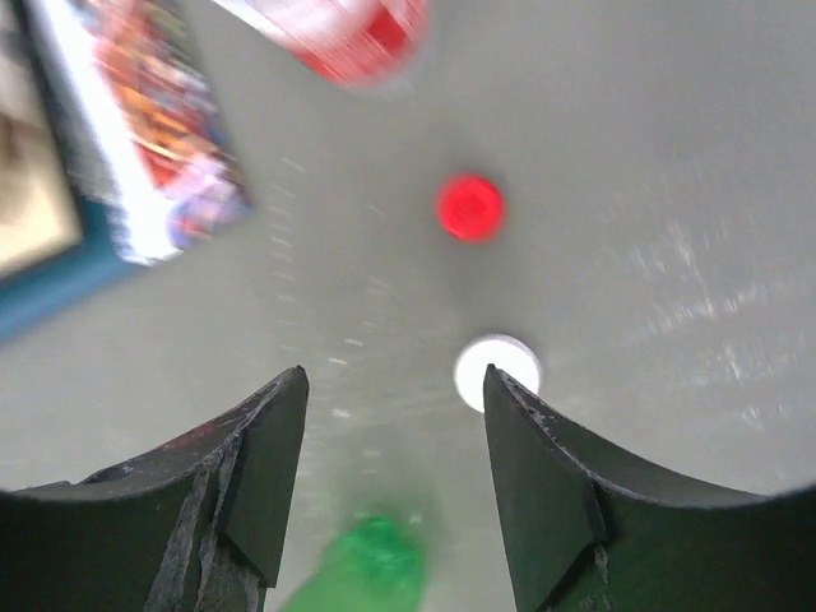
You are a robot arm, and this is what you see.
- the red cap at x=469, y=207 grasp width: 3.4 cm
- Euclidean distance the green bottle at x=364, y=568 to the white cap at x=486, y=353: 12.4 cm
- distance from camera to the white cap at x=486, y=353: 25.7 cm
